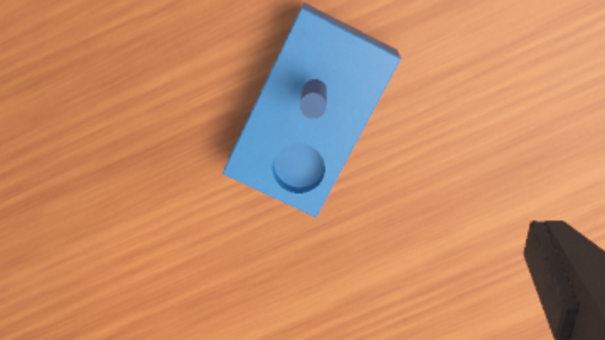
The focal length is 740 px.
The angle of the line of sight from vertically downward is 18 degrees.
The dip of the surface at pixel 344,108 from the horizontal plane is 0 degrees.
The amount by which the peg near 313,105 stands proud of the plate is 1 in.
